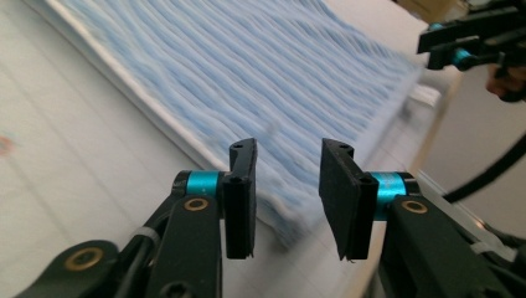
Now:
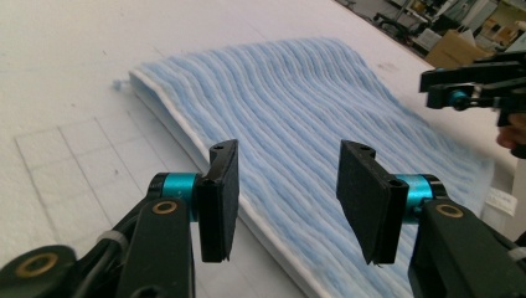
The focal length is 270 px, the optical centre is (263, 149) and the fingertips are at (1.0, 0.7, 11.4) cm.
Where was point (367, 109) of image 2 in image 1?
[297, 19]
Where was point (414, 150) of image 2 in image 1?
[345, 56]
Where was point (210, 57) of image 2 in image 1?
out of view
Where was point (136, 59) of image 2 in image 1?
out of view
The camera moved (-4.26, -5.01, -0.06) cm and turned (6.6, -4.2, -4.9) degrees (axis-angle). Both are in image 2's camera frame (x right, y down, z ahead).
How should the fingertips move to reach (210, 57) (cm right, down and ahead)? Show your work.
Same point in image 1: out of view, so can't triangulate
Depth by eye ≈ 22.9 cm
Right of the camera = (x − centre x) × depth ÷ focal length = (210 − 263) × 22.9 ÷ 270 = -4.5 cm
Down from the camera = (y − centre y) × depth ÷ focal length = (57 − 149) × 22.9 ÷ 270 = -7.8 cm
Offset = (right, down, depth) − fingertips = (-4.5, -7.8, 22.9) − (1.0, 0.7, 11.4) = (-5.5, -8.5, 11.5) cm
Would the fingertips close on that exact spot? no
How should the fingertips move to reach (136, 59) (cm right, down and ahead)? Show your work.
Same point in image 1: out of view, so can't triangulate
Depth by eye ≈ 22.1 cm
Right of the camera = (x − centre x) × depth ÷ focal length = (136 − 263) × 22.1 ÷ 270 = -10.4 cm
Down from the camera = (y − centre y) × depth ÷ focal length = (59 − 149) × 22.1 ÷ 270 = -7.4 cm
Offset = (right, down, depth) − fingertips = (-10.4, -7.4, 22.1) − (1.0, 0.7, 11.4) = (-11.4, -8.1, 10.7) cm
Would the fingertips close on that exact spot? no
